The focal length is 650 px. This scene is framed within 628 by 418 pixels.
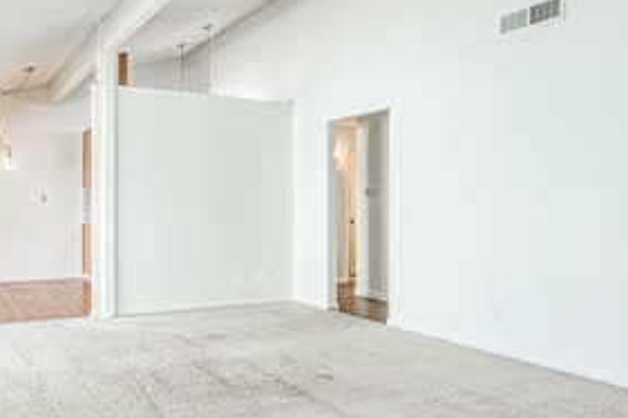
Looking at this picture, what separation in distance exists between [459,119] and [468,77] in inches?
13.2

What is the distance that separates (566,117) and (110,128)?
13.2 feet

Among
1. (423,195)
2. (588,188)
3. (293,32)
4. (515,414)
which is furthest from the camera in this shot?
(293,32)

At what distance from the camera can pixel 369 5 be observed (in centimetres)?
621

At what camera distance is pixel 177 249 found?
6.58m

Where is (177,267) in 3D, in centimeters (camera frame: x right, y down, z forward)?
(-142, 59, 658)

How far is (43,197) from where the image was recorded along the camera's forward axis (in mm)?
9651

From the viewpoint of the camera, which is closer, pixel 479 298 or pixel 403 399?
pixel 403 399

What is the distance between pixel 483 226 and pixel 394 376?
1.49 meters

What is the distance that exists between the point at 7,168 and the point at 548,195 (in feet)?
25.3

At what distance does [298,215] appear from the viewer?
7.28m

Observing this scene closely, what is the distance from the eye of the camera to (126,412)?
3.38 meters

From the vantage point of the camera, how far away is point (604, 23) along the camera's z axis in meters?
4.24

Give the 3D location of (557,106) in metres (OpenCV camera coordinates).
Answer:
(1.62, -0.70, 4.52)

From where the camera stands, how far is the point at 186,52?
390 inches

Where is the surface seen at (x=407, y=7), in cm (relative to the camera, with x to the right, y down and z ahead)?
(80, -177, 577)

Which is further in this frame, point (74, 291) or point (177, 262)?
point (74, 291)

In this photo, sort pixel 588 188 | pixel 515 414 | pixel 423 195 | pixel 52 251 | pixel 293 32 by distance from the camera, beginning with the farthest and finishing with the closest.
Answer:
pixel 52 251 > pixel 293 32 > pixel 423 195 > pixel 588 188 > pixel 515 414

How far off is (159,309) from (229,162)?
1707 millimetres

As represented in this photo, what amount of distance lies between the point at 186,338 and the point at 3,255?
5.48m

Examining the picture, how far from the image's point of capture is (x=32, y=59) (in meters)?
7.37

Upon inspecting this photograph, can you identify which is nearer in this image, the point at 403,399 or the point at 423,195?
the point at 403,399

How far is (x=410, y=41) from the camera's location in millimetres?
5761
